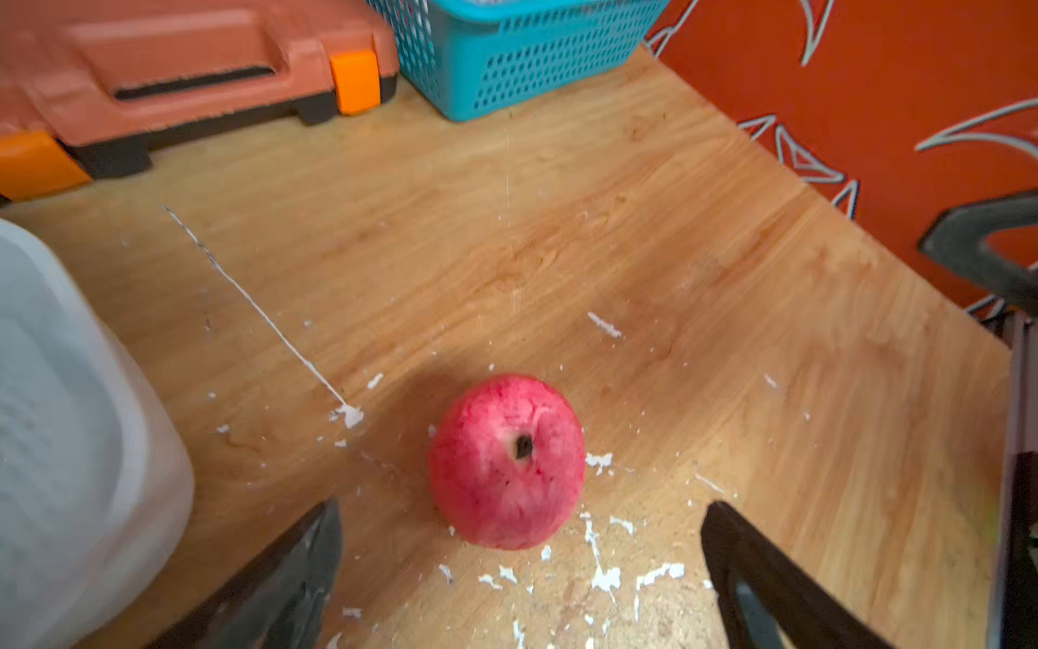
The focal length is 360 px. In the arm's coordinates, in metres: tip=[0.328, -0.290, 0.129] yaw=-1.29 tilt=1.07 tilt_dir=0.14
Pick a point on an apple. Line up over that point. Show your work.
Apple: pixel (506, 456)
Going straight down, the gripper lands at: (491, 535)
Gap right in the picture ≈ 0.003 m
Gap up in the picture ≈ 0.023 m
Picture right, in the arm's axes = (cos(yaw), sin(yaw)) = (cos(-1.29), sin(-1.29)) = (0.277, -0.961)
Picture up, in the arm's axes = (-sin(yaw), cos(yaw)) = (0.961, 0.277)
Move = gap right · picture right + gap up · picture up = 0.003 · (0.277, -0.961) + 0.023 · (0.961, 0.277) = (0.023, 0.003) m
Target = tip + move = (0.328, -0.290) + (0.023, 0.003) = (0.351, -0.287) m
Length of the move = √(0.023² + 0.003²) = 0.023 m
Lined up before moving (within 0.02 m)? 0.023 ≥ 0.02, so no
